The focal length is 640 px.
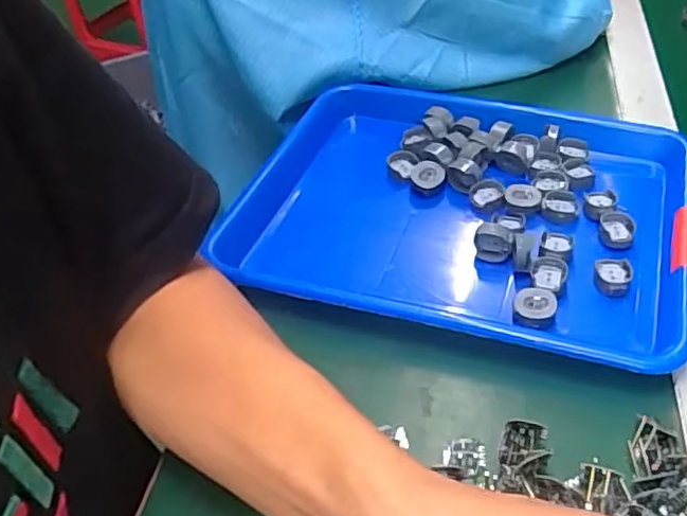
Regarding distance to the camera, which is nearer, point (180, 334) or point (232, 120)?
point (180, 334)

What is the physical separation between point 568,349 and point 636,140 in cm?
22.9

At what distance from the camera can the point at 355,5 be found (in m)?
0.599

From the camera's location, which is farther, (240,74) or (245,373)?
(240,74)

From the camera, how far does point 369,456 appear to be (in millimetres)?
239

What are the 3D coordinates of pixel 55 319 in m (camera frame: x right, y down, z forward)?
(-0.114, 0.024, 0.294)

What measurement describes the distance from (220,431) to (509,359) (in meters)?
0.193

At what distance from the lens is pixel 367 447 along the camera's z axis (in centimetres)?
24.3

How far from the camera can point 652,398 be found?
36.7 centimetres

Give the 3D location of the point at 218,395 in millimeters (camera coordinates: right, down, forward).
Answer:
(-51, 59, 298)

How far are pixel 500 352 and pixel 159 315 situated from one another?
0.204m

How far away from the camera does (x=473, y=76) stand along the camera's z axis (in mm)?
624

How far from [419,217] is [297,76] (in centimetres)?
20.4

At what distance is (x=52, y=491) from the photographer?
29.0 cm

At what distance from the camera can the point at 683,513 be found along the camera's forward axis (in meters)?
0.309

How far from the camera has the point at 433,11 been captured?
0.585m

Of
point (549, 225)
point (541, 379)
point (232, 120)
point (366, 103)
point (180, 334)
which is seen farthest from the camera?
point (232, 120)

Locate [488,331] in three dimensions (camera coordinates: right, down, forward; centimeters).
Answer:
(9.1, 4.5, 38.6)

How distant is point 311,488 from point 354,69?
43.5 centimetres

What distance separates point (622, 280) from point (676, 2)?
0.512 metres

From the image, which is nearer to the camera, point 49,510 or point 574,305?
point 49,510

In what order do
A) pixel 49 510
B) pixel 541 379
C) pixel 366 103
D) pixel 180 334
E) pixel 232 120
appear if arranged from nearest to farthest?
1. pixel 49 510
2. pixel 180 334
3. pixel 541 379
4. pixel 366 103
5. pixel 232 120

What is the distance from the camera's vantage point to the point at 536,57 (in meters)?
0.601
